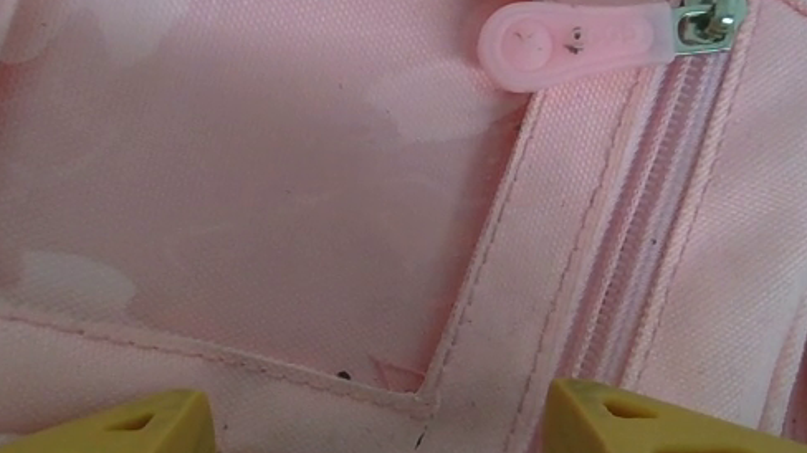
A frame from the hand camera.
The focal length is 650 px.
Input: Give the vertical distance between the gripper's pointing direction and the zip slider located at column 536, row 47 in the hand-mounted camera view. Measure in inches. Answer in JSON. Count up as positive.
Output: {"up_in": 1.8}
Input: Is the zip slider located at column 536, row 47 leftward or rightward of the gripper? Answer in JSON.
Output: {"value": "right"}
Input: Along the gripper's pointing direction, would the zip slider located at column 536, row 47 lie beyond a 3 inches advance? Answer in JSON.
Output: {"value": false}
